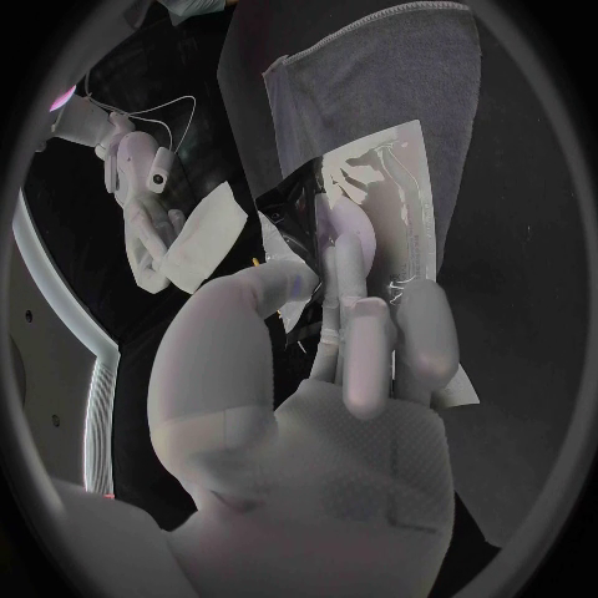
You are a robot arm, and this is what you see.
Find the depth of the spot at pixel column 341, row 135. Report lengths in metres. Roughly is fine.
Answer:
0.14 metres.
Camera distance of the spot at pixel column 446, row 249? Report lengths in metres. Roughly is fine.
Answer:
0.10 metres.
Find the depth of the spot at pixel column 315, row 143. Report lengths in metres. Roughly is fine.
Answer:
0.17 metres.
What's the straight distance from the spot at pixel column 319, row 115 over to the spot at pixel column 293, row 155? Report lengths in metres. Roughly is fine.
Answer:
0.09 metres.
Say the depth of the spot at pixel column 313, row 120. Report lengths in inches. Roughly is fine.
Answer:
6 inches.
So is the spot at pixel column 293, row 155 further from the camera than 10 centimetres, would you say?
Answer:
Yep.
